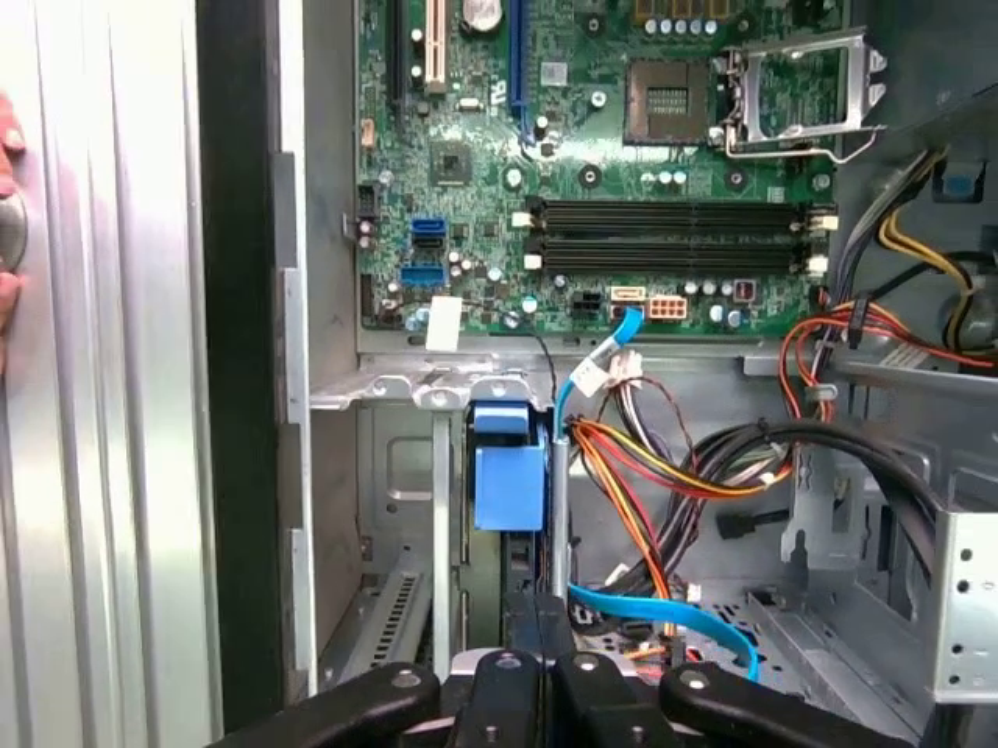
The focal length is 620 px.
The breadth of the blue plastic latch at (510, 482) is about 2.2 centimetres.
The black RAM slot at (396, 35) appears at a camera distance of 30.1 centimetres.
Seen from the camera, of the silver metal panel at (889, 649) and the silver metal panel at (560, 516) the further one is the silver metal panel at (889, 649).
